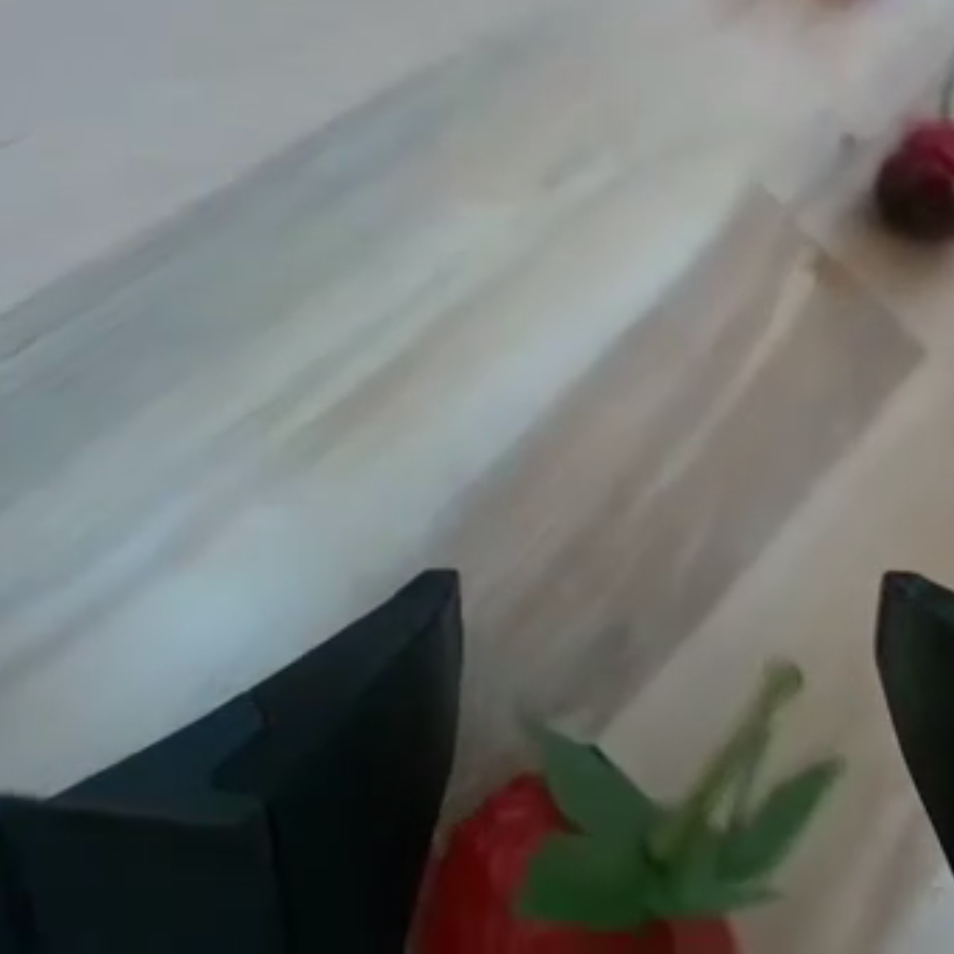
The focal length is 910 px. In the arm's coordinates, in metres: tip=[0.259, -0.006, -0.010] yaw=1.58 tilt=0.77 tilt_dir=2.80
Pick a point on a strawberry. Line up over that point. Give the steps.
Strawberry: pixel (577, 865)
Spot straight below the gripper: (666, 617)
Error right in the image ≈ -0.011 m
Error up in the image ≈ -0.027 m
Image right, in the arm's axes = (cos(yaw), sin(yaw)) = (cos(1.58), sin(1.58)) = (-0.009, 1.000)
Image up, in the arm's axes = (-sin(yaw), cos(yaw)) = (-1.000, -0.009)
Move = error right · image right + error up · image up = -0.011 · (-0.009, 1.000) + (-0.027) · (-1.000, -0.009) = (0.027, -0.011) m
Target = tip + move = (0.259, -0.006) + (0.027, -0.011) = (0.286, -0.017) m
Distance to move = √(0.027² + (-0.011)²) = 0.029 m
Lined up before the move (within 0.02 m)? 0.029 ≥ 0.02, so no
